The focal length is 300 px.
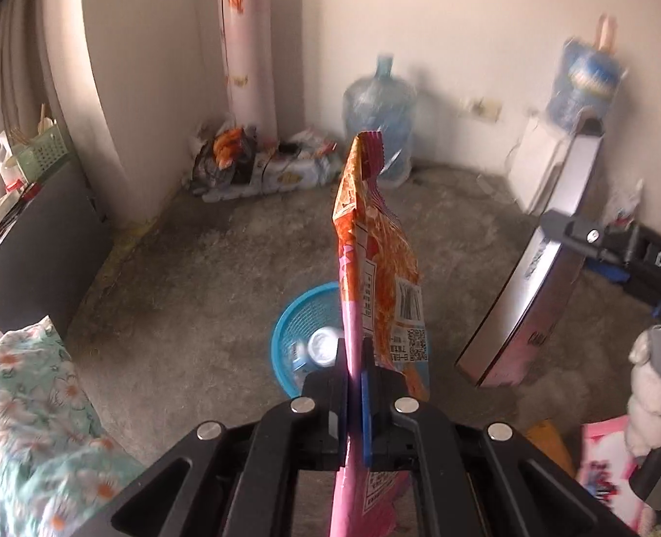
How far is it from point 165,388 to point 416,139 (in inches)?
49.74

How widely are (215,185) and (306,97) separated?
54.4 cm

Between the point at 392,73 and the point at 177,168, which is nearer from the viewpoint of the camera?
the point at 392,73

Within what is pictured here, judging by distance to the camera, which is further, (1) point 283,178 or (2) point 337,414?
(1) point 283,178

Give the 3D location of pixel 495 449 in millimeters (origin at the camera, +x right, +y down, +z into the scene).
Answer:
(38, 44, 54)

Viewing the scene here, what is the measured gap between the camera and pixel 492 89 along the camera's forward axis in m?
0.897

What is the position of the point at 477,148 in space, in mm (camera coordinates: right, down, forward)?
(624, -525, 1109)

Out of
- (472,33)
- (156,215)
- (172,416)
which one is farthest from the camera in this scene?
(156,215)

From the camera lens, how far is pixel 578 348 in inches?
24.77

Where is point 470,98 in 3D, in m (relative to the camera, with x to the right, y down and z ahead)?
(0.540, -0.683, 0.955)

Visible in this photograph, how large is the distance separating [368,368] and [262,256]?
819 mm

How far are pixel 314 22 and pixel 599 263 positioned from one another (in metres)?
1.211

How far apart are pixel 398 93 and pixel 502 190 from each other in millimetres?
615

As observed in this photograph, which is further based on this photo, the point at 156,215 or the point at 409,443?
the point at 156,215

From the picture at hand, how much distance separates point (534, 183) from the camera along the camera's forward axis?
3.129 feet

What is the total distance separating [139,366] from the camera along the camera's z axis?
652 millimetres

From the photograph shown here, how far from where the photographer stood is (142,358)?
26.32 inches

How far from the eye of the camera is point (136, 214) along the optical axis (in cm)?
94.6

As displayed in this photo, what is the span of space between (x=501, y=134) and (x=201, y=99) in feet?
4.319

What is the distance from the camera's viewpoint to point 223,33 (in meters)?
0.751

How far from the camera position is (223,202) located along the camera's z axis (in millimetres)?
1056

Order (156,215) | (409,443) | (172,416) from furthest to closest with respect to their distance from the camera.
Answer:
(156,215), (172,416), (409,443)

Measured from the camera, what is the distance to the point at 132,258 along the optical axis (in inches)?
35.31
